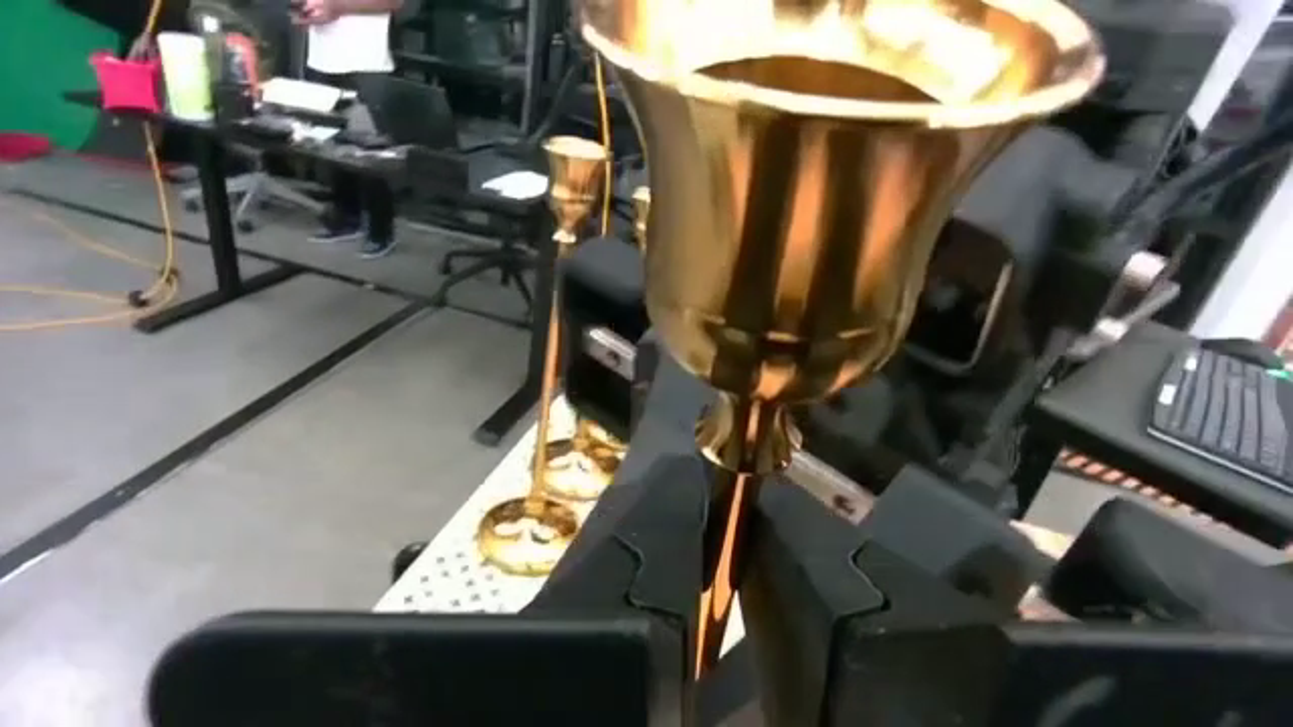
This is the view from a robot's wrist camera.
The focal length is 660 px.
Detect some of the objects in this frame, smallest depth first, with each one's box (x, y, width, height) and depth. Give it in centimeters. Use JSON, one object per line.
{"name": "black desk", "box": [1030, 323, 263, 224], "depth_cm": 88.4}
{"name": "black computer keyboard", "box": [1150, 349, 143, 144], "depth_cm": 89.8}
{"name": "black office chair", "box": [406, 147, 139, 180], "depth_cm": 178.3}
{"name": "green white cup", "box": [158, 32, 56, 89], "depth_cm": 184.7}
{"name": "pink container", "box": [91, 53, 71, 60], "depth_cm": 185.9}
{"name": "black desk", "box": [65, 91, 491, 355], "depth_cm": 189.9}
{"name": "black laptop", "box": [358, 77, 101, 72], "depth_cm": 203.7}
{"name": "black office chair", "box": [180, 0, 145, 232], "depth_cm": 232.0}
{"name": "orange extension cord", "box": [0, 0, 178, 333], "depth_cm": 255.0}

